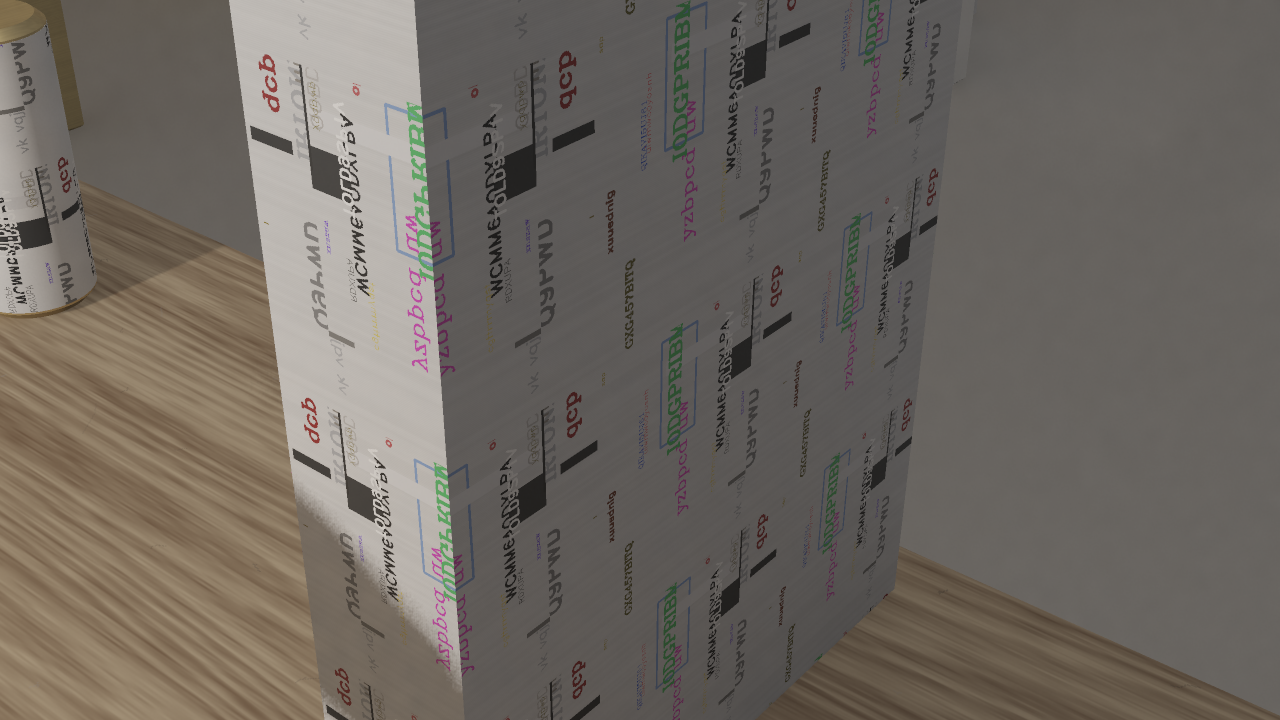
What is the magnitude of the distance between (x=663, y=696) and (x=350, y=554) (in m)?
0.11

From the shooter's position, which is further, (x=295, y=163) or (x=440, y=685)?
(x=440, y=685)

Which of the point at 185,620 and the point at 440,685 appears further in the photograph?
the point at 185,620

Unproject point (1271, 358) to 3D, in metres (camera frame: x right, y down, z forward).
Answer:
(0.798, -0.002, 1.973)

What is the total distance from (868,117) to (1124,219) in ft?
6.60

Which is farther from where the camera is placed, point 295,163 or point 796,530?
point 796,530

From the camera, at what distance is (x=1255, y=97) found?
273.7 centimetres

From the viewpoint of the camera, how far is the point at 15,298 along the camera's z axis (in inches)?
27.47

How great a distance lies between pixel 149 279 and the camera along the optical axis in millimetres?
741

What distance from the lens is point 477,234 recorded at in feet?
1.01

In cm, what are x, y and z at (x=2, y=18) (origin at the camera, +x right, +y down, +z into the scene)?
(-26.8, -14.3, 65.5)

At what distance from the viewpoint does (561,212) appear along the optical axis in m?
0.33

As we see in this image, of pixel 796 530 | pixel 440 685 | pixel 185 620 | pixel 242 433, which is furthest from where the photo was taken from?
pixel 242 433

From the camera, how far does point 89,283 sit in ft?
2.36

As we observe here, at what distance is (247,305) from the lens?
0.72m

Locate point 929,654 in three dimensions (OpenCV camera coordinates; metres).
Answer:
(0.096, 0.098, 0.519)

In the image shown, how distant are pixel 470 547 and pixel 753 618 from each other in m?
0.15

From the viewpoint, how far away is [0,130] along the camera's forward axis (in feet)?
2.16

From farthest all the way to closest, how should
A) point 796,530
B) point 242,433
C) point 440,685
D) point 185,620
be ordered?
point 242,433 > point 185,620 > point 796,530 > point 440,685

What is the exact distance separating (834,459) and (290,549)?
21.1cm

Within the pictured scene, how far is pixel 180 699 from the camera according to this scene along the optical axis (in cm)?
49.8

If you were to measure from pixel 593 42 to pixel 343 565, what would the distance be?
0.14m

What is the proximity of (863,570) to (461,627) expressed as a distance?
205mm
